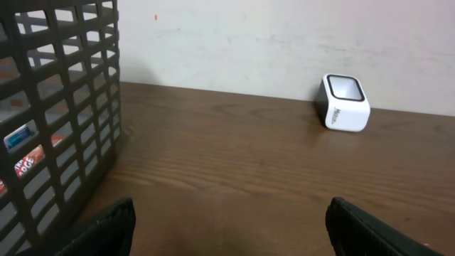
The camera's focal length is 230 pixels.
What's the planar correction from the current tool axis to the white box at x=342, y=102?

Right by 22.9 cm; down by 8.6 cm.

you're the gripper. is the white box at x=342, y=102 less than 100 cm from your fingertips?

Yes.

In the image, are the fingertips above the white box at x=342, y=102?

No.

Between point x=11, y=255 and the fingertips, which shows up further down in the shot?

Point x=11, y=255.

